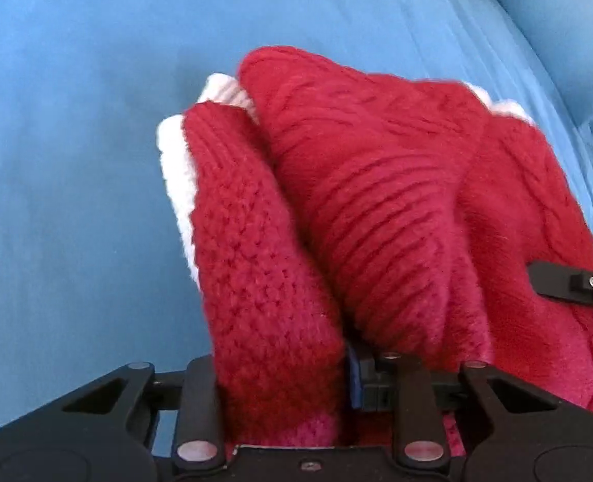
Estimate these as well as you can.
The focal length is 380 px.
**Does the spot at (304, 412) or the spot at (398, 402) sit farther from the camera?**
the spot at (304, 412)

**Does the spot at (528, 2) or the spot at (171, 322) sit farther from the camera?**
the spot at (528, 2)

**Does the spot at (402, 28) or the spot at (81, 61) sit farther from the camera?**
the spot at (402, 28)

**Would you say the spot at (179, 255) lies more than 10 centimetres from where the camera is?**
yes

**I want to know how far the spot at (528, 2) is from the spot at (398, 402). Spell it out.**
eighty-four centimetres

